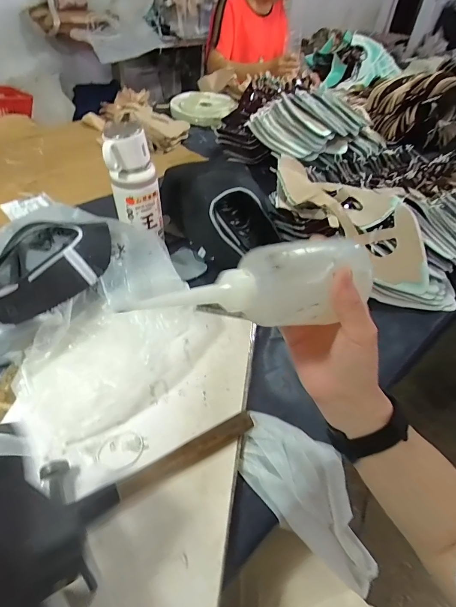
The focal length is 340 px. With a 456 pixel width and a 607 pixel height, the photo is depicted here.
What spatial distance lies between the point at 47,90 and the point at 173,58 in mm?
781

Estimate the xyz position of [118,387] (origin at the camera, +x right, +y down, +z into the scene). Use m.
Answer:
(-0.143, 0.110, 0.450)

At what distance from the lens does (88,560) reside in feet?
1.092

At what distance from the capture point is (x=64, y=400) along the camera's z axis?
0.439m

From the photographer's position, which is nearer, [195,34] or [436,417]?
[436,417]

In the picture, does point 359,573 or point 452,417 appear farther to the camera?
point 452,417

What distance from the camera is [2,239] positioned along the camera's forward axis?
22.09 inches

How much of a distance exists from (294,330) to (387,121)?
1108 mm

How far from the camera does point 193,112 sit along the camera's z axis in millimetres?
1087

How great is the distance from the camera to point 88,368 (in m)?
0.463

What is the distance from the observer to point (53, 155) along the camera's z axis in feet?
3.000

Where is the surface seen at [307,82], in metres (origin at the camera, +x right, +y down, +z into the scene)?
(0.219, -0.608, 0.943)

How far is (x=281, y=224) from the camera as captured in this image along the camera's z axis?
72.0cm

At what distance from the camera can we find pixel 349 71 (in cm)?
142.5

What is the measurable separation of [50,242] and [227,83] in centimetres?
96.0

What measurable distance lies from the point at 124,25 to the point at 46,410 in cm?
224.1

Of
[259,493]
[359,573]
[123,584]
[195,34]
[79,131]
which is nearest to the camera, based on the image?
[123,584]

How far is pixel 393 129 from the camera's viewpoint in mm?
1091

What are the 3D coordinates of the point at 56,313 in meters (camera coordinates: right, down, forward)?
(-0.243, 0.014, 0.486)

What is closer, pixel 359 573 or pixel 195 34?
pixel 359 573

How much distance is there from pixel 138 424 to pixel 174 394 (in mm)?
59

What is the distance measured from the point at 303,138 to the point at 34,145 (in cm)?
72.5

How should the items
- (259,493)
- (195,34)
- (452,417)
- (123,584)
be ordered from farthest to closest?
(195,34)
(452,417)
(259,493)
(123,584)
